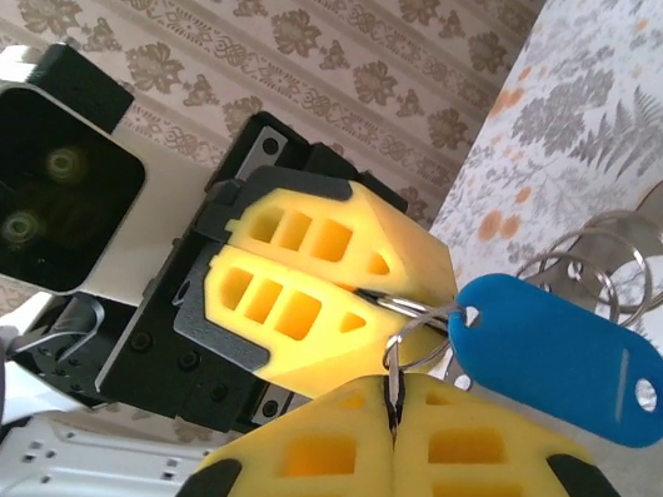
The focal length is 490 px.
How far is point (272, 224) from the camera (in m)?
0.133
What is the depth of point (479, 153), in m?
0.679
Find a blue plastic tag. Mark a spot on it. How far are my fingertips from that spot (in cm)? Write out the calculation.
Where the fingertips would meet: pixel (392, 401), depth ≈ 9.3 cm
Blue plastic tag: pixel (542, 352), depth ≈ 10.5 cm
Forward = object depth - fingertip depth = 10.5 - 9.3 = 1.2 cm
Right of the fingertips ≈ 3.3 cm
Down from the fingertips ≈ -0.6 cm
Straight-line distance = √(forward² + right² + down²) = √(1.2² + 3.3² + (-0.6)²) = 3.6 cm
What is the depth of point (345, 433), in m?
0.071
